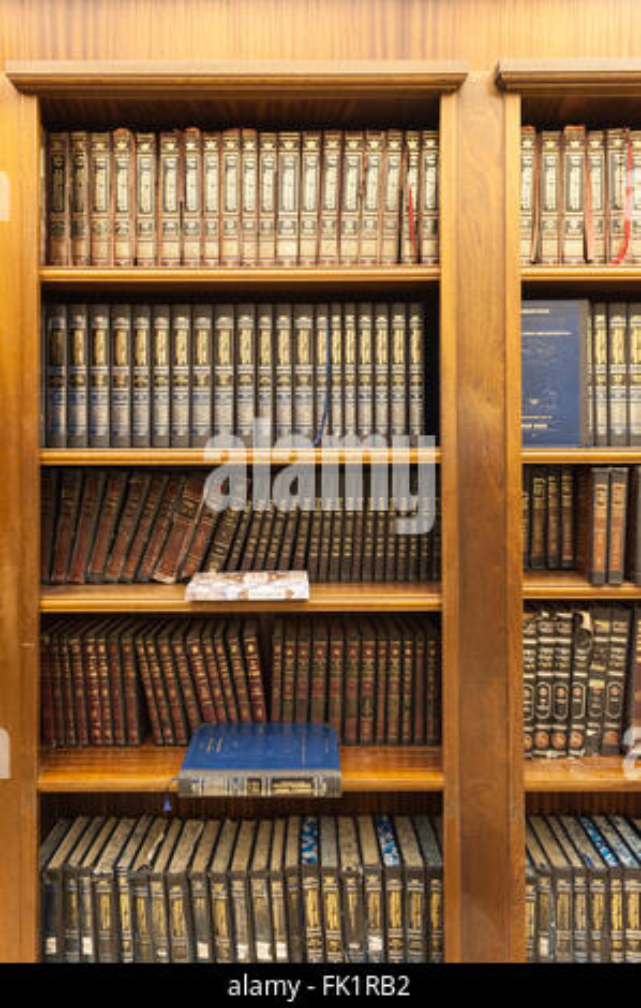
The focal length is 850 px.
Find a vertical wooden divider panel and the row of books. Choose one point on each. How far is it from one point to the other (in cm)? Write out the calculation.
Vertical wooden divider panel: pixel (483, 537), depth ≈ 163.3 cm
Row of books: pixel (245, 888), depth ≈ 164.1 cm
Gap across the image ≈ 82.2 cm
Depth gap = 164.1 - 163.3 = 0.8 cm
Total distance = sqrt(gap across the image^2 + depth gap^2) = sqrt(82.2^2 + 0.8^2) = 82.2 cm
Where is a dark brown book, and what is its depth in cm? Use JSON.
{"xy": [367, 680], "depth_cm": 170.9}
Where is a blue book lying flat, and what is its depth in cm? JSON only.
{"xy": [262, 762], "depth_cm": 156.2}
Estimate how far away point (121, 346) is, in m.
1.679
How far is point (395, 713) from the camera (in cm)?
171.4
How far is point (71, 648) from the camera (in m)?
1.699
